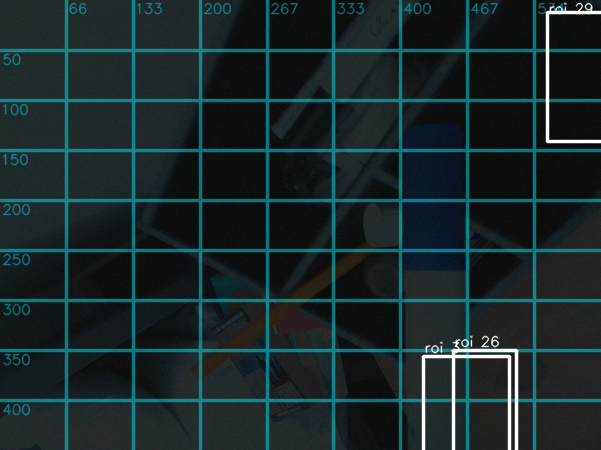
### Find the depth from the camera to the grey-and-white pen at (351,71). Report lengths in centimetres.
Its depth is about 25.1cm.

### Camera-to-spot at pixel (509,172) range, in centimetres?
Around 25.7cm.

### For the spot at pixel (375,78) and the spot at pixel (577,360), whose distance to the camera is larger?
The spot at pixel (577,360).

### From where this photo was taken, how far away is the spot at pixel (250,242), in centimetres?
Estimated at 28.0cm.

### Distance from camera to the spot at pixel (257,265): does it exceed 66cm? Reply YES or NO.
NO.

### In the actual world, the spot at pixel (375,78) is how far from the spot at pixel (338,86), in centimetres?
About 1.7cm.

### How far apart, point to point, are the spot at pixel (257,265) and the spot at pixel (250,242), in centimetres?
It's about 1.4cm.

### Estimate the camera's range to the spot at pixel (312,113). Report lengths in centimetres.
Maybe 25.9cm.

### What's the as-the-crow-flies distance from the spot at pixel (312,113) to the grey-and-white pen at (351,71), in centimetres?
2.5cm

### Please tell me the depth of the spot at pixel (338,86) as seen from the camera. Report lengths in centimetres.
Looks like 25.2cm.

